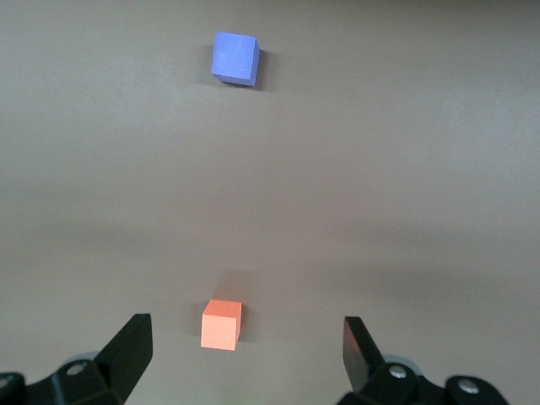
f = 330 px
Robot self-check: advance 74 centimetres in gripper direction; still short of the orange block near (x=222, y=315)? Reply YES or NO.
NO
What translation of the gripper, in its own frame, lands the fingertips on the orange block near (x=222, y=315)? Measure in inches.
Move the gripper 2.9 inches to the left, 7.2 inches down and 15.3 inches forward.
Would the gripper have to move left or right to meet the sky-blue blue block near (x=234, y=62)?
From what I can see, left.
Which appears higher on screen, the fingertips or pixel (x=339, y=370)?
The fingertips are higher in the camera image.
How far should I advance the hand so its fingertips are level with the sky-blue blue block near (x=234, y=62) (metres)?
Close to 0.346 metres.
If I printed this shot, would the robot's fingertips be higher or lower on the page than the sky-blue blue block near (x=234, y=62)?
The robot's fingertips are lower in the shot.
